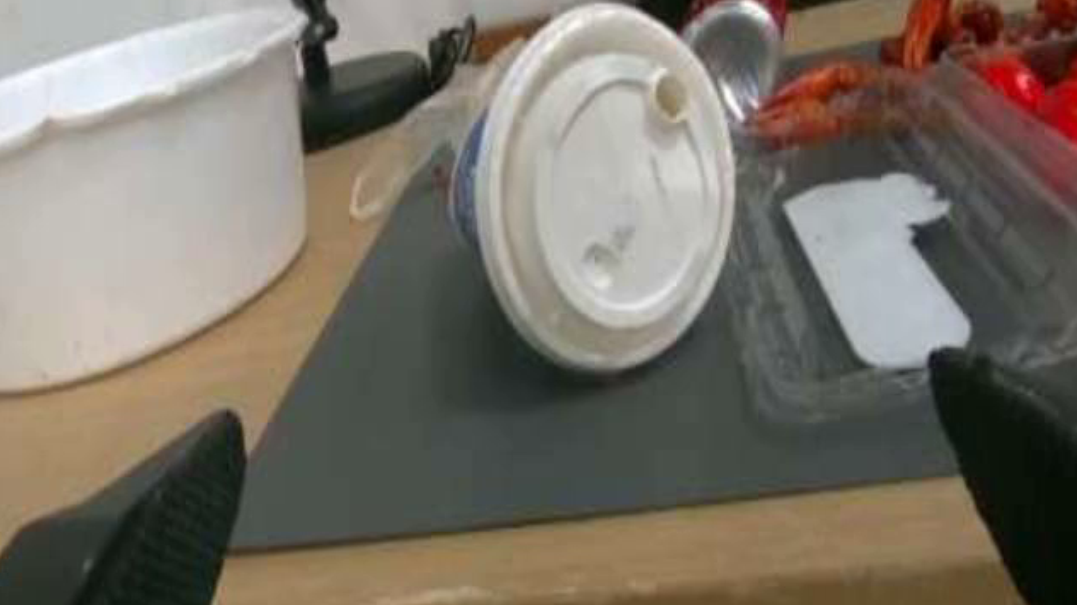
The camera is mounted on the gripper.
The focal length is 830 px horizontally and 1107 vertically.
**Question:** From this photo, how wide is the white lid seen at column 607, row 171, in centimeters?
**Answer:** approximately 8.6 centimeters

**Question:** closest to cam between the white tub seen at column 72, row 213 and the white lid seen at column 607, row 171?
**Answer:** the white lid

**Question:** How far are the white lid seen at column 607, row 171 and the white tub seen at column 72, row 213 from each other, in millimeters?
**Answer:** approximately 234 millimeters

